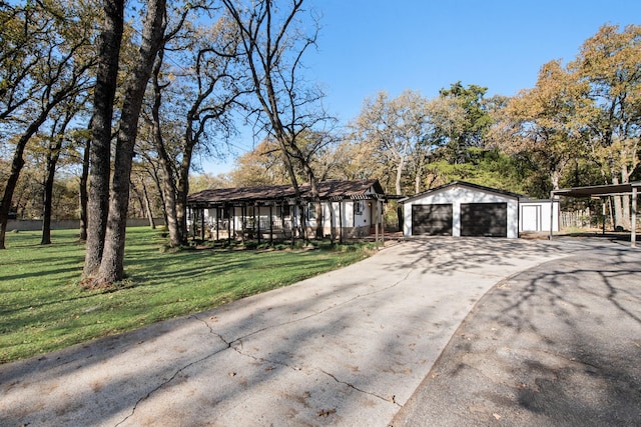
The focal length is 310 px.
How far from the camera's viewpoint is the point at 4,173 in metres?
28.5

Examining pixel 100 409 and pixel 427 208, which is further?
pixel 427 208

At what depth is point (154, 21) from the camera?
22.3ft

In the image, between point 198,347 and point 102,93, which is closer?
point 198,347

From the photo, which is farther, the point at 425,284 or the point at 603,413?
the point at 425,284

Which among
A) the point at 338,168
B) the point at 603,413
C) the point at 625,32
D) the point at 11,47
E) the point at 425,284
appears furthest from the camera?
the point at 338,168

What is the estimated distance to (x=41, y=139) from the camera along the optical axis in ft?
48.1

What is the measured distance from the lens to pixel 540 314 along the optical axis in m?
4.47

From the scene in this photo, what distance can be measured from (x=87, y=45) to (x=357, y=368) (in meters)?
15.9

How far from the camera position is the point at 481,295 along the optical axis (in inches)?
218

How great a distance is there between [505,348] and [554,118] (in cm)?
2384

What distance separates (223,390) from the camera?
262 centimetres

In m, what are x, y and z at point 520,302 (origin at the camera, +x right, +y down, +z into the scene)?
(3.26, 1.45, 5.05)

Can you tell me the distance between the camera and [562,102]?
20516 millimetres

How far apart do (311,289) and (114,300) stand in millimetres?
3608

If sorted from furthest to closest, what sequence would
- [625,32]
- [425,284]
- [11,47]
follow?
[625,32]
[11,47]
[425,284]

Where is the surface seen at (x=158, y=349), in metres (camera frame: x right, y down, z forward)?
(-1.81, 1.52, 3.46)

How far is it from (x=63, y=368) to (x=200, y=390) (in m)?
1.60

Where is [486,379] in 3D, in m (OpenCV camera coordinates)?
(1.50, 1.51, 2.80)

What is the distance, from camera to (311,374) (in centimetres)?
288

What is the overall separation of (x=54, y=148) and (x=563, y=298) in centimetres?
1954

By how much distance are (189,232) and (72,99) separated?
485 inches

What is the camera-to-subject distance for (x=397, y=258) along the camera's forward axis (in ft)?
32.9
